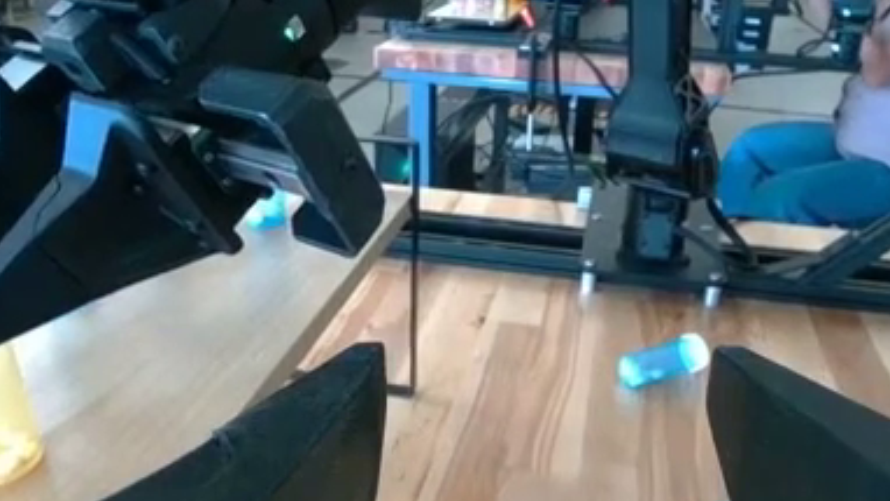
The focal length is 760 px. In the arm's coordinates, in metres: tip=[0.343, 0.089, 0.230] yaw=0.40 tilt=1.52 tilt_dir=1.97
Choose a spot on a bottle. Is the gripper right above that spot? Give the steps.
Bottle: at (672, 360)
Spot straight below the gripper: below the picture
Error right in the picture ≈ 0.120 m
Error up in the picture ≈ 0.372 m
Picture right, in the arm's axes = (cos(yaw), sin(yaw)) = (cos(0.40), sin(0.40)) = (0.921, 0.389)
Picture up, in the arm's axes = (-sin(yaw), cos(yaw)) = (-0.389, 0.921)
Move = error right × picture right + error up × picture up = 0.120 × (0.921, 0.389) + 0.372 × (-0.389, 0.921) = (-0.034, 0.389) m
Goal = tip + move = (0.343, 0.089) + (-0.034, 0.389) = (0.309, 0.478) m
Length of the move = √((-0.034)² + 0.389²) = 0.390 m
Lined up (within 0.02 m)? 0.390 ≥ 0.02, so no
